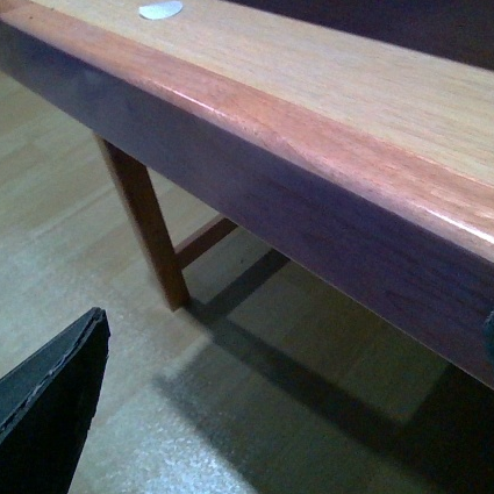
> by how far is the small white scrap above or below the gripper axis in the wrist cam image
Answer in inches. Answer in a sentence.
I'd say 1.7 inches up.
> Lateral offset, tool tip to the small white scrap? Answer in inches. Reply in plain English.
Roughly 2.5 inches to the left for the small white scrap.
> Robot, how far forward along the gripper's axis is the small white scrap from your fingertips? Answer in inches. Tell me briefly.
Around 8.4 inches forward.
